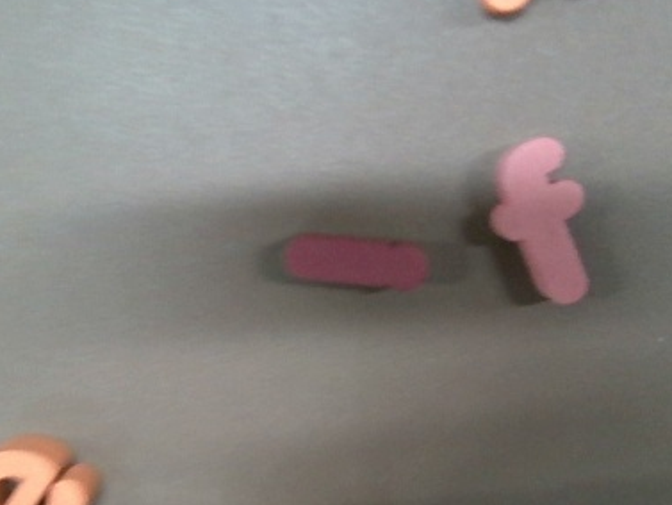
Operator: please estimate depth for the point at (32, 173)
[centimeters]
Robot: 14.4
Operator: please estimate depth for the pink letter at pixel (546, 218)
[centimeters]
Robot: 13.7
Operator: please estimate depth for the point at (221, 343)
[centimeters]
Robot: 14.9
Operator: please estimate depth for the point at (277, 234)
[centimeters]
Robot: 14.5
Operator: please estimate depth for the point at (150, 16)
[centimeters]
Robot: 13.8
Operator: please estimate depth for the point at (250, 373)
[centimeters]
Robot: 15.0
